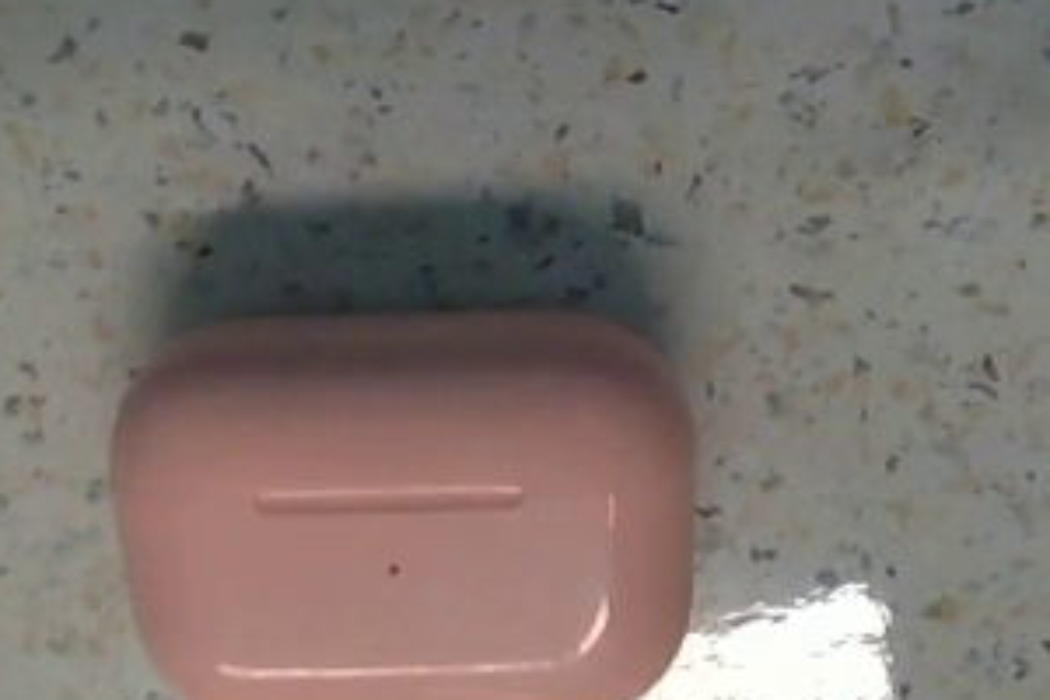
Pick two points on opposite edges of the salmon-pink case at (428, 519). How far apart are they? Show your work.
Physical span ≈ 5.8 cm
Opposite edges: (117, 519), (691, 519)
Span in the image = 691 − 117 = 574 px
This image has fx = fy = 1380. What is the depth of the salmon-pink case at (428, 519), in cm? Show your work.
Depth = focal length × physical span / span in the image = 1380 × 5.8 / 574 = 13.9 cm
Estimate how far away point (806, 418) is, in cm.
15.0
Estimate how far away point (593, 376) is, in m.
0.133
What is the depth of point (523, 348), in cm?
13.5
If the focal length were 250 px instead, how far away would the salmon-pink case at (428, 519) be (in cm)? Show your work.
Depth = focal length × physical span / span in the image = 250 × 5.8 / 574 = 2.5 cm
